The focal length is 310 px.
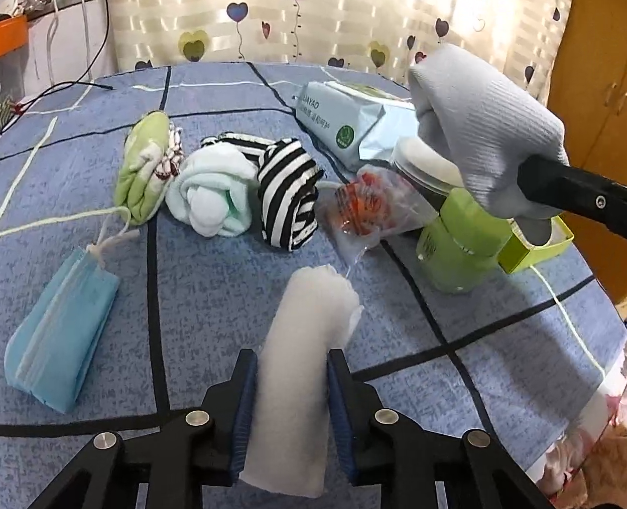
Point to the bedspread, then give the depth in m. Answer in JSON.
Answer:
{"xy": [199, 295], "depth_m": 0.163}

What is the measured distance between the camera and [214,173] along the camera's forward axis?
17.8cm

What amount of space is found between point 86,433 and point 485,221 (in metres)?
0.25

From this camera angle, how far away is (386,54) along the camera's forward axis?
688mm

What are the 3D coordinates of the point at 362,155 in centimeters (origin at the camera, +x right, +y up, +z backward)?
(4.3, 8.6, -25.4)

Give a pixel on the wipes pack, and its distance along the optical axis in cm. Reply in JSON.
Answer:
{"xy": [349, 119], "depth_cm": 27.4}

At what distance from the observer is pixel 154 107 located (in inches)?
12.91

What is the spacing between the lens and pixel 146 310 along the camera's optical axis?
14.8 centimetres

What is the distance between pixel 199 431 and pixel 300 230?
0.15m

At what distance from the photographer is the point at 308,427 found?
92 millimetres

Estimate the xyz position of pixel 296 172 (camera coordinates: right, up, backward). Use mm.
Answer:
(-10, 50, -182)

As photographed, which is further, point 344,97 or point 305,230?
point 344,97

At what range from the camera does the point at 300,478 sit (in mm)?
82

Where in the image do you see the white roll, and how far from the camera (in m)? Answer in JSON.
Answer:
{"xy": [299, 385], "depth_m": 0.099}

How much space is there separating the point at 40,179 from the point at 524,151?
36.4 centimetres

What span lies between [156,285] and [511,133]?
0.19 m

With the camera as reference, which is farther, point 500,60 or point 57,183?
point 500,60

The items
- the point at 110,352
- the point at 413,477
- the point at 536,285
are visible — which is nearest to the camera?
the point at 413,477

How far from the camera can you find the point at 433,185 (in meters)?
0.20

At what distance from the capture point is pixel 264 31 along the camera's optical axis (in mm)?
559
